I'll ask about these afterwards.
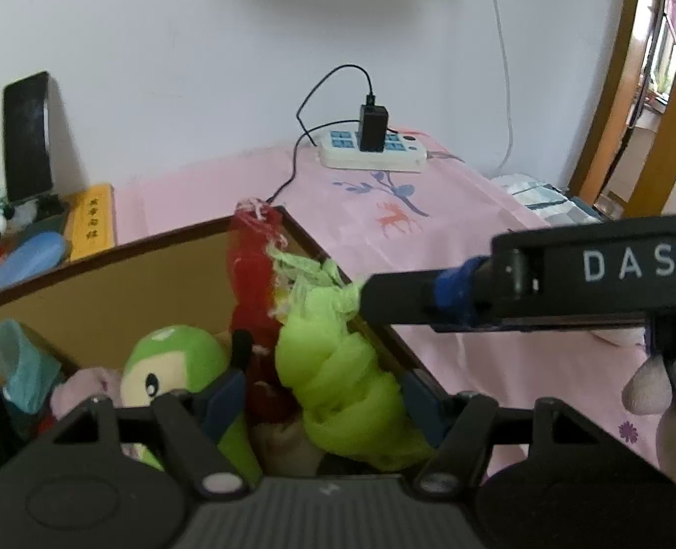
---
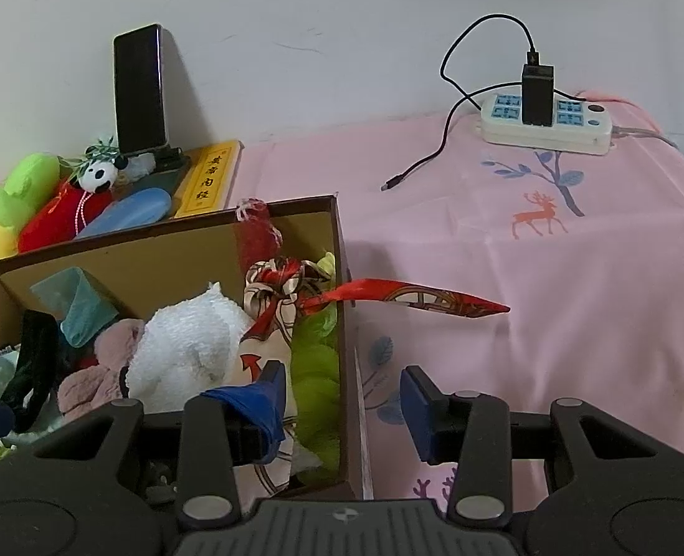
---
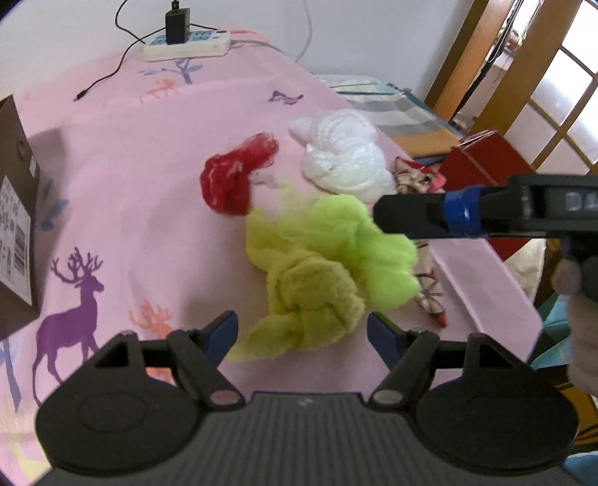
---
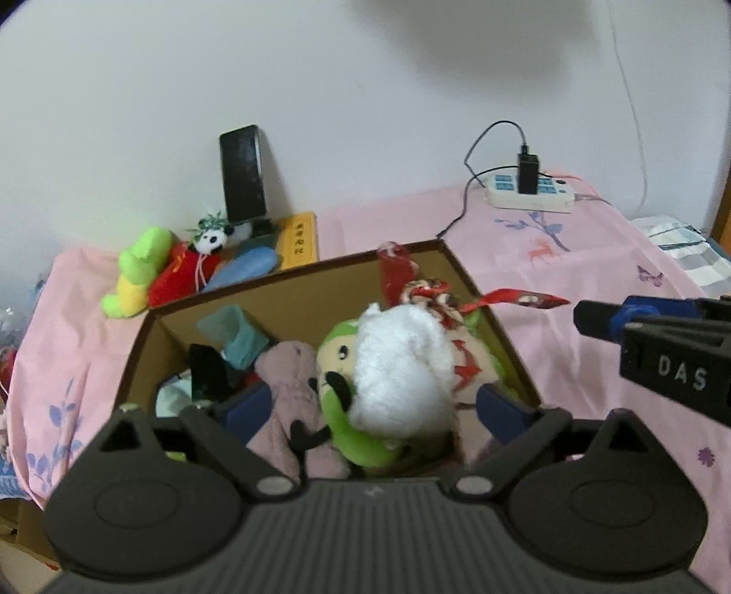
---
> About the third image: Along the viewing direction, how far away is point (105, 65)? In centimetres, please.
Roughly 34.1 cm.
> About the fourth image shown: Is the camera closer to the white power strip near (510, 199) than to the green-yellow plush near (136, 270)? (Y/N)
N
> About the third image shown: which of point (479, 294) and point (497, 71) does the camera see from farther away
point (497, 71)
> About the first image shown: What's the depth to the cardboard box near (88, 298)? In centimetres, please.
The camera is 20.9 cm from the cardboard box near (88, 298).
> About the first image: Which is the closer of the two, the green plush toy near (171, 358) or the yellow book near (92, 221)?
The green plush toy.
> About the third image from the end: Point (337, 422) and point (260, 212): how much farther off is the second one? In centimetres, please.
9.8 cm, approximately.
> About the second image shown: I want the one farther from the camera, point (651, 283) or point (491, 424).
Point (651, 283), by depth.
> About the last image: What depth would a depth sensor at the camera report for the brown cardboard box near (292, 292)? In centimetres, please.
The depth is 33.1 cm.
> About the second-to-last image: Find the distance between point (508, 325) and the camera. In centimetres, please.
Depth: 22.4 cm.
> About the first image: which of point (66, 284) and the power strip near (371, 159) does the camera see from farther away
The power strip near (371, 159), I'd say.
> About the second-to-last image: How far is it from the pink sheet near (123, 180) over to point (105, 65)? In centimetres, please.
39.0 cm
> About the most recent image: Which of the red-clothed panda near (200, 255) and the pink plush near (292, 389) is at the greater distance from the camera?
The more distant is the red-clothed panda.
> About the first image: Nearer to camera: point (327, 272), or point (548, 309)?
Point (548, 309) is closer.
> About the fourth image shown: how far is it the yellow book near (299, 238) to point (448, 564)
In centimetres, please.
55.9 cm
